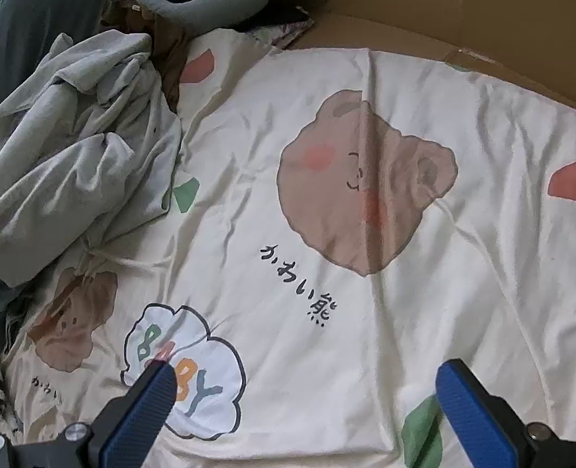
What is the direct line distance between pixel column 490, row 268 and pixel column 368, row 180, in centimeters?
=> roughly 13.8 cm
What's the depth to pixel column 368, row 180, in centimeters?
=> roughly 30.5 cm
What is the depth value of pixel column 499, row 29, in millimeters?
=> roughly 296 mm
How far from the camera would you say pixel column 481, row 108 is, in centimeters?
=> roughly 29.3 cm
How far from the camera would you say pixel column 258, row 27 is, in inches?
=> roughly 20.4 in
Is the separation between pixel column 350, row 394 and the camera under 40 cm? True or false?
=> true
